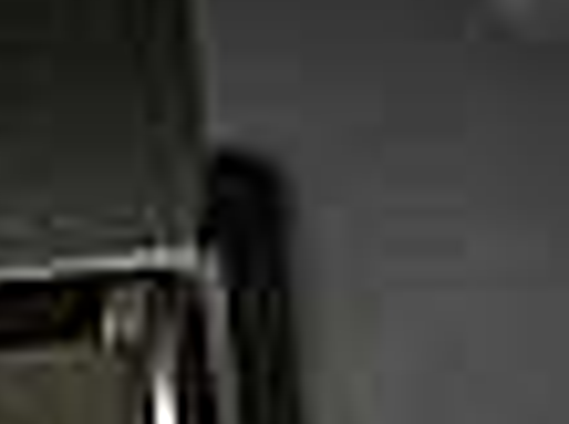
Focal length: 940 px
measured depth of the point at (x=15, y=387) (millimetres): 267
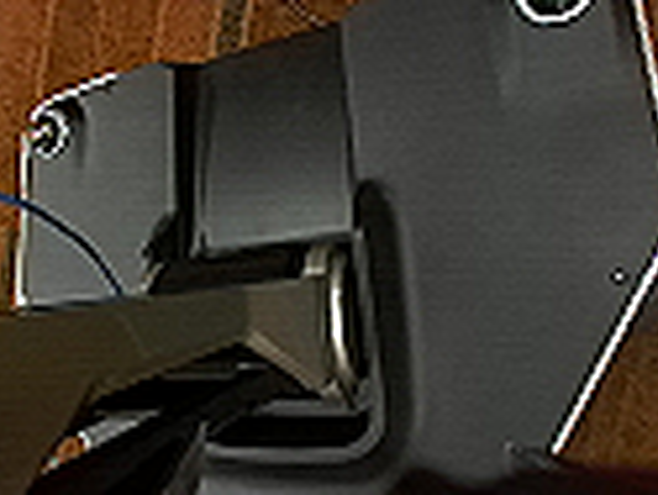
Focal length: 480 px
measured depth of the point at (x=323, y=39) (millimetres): 500
